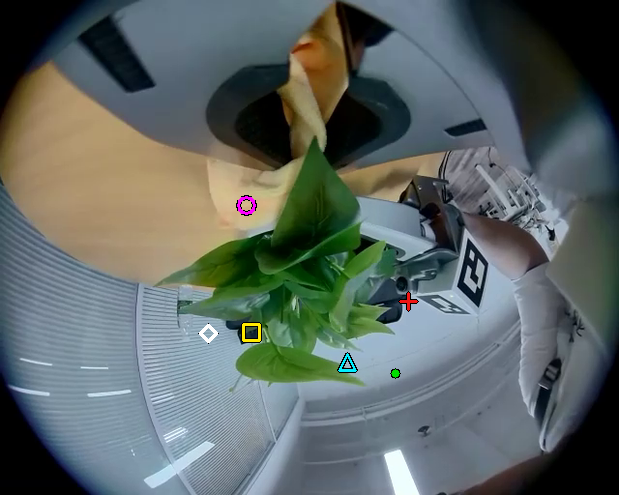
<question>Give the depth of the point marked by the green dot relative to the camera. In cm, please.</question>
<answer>190.1 cm</answer>
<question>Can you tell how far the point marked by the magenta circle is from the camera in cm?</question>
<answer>10.5 cm</answer>
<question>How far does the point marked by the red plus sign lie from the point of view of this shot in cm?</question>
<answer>231.8 cm</answer>
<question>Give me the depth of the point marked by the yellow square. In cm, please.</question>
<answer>119.1 cm</answer>
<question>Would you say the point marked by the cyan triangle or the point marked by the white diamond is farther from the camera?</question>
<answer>The point marked by the cyan triangle</answer>
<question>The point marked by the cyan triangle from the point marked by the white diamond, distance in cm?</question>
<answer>233.3 cm</answer>
